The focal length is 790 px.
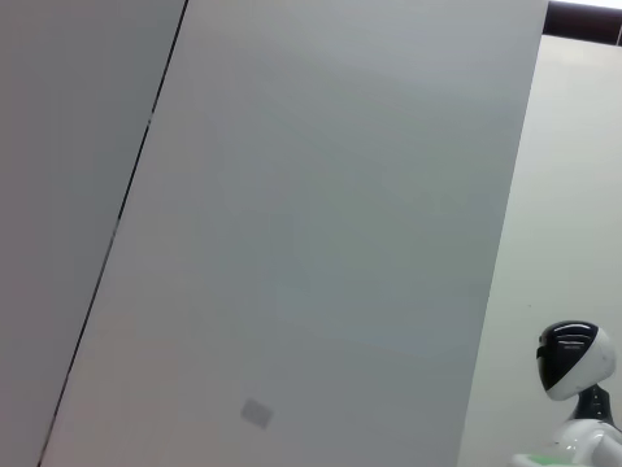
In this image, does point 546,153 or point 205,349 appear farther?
point 546,153

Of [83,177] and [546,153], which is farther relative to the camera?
[546,153]

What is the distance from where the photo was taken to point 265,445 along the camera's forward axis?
2.568 ft

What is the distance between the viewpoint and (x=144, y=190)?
0.854 meters

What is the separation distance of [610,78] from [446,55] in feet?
7.362

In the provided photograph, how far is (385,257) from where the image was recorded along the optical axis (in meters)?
0.818

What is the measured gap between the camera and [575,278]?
266.1 centimetres

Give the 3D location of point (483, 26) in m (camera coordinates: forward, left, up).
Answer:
(0.874, -0.191, 0.229)

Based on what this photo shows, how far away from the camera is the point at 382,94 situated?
86.3 centimetres

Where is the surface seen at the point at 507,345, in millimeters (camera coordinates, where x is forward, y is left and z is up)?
(2601, -648, -372)

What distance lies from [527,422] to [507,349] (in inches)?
9.40

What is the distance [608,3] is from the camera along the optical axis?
405.3 cm

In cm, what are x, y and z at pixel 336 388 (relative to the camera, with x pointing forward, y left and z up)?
(79.0, -2.6, -15.6)

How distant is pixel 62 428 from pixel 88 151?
0.280 m

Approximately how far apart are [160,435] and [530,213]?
2167 millimetres

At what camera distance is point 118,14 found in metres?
0.761

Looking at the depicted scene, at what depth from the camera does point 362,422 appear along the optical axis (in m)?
0.780

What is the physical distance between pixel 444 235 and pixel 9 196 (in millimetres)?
418

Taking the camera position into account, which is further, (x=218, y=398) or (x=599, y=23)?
(x=599, y=23)

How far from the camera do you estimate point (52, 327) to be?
2.513 ft

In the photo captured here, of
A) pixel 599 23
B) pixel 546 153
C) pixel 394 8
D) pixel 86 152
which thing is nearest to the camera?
pixel 86 152

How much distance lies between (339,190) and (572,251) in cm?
204.7

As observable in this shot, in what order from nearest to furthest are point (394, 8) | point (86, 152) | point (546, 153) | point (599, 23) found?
point (86, 152), point (394, 8), point (546, 153), point (599, 23)
